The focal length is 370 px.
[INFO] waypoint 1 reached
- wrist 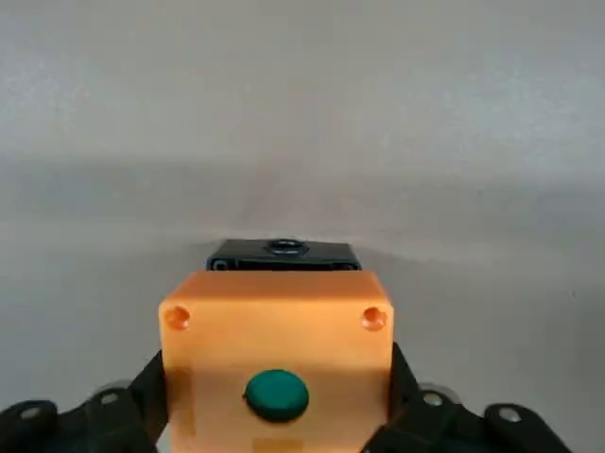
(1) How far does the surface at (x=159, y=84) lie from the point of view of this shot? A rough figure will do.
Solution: 18 centimetres
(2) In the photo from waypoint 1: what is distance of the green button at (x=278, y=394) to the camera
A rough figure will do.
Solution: 12 centimetres
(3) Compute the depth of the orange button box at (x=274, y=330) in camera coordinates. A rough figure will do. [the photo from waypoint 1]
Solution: 12 centimetres
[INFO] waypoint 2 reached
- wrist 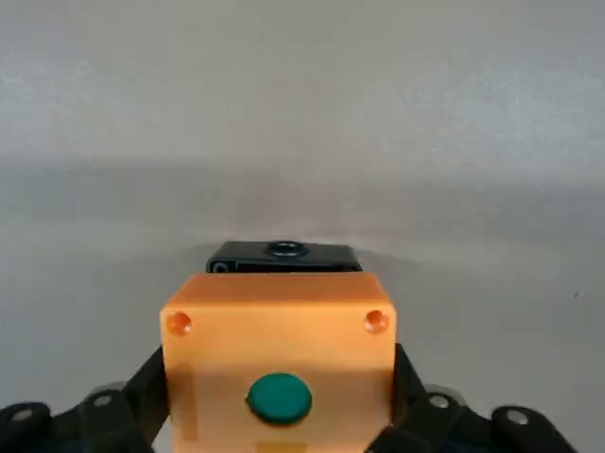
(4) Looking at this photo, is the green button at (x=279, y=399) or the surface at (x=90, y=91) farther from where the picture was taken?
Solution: the surface at (x=90, y=91)
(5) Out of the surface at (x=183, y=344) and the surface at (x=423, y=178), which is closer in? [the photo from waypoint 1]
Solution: the surface at (x=183, y=344)
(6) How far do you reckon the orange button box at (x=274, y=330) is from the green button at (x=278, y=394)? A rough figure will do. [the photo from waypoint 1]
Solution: 2 centimetres
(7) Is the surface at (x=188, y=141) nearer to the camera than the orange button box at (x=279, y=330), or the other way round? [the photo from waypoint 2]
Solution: the orange button box at (x=279, y=330)
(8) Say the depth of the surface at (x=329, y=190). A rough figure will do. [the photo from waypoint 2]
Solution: 19 centimetres
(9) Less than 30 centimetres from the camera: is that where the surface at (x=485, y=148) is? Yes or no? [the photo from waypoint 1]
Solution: yes
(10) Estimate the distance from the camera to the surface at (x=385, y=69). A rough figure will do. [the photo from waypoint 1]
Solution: 18 centimetres
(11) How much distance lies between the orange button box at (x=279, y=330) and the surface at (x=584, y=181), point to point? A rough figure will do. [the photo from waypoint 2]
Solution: 18 centimetres
